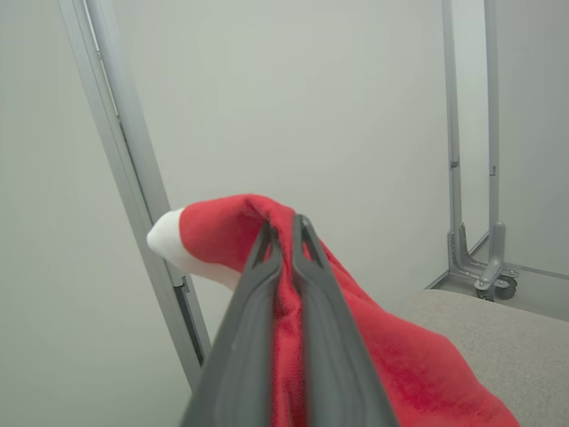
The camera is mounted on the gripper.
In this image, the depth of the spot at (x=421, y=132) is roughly 86.8 cm.
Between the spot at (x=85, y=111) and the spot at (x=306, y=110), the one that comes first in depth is the spot at (x=85, y=111).
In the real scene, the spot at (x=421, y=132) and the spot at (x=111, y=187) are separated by 82.9 cm, point to point.
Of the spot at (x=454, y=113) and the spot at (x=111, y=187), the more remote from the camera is the spot at (x=454, y=113).
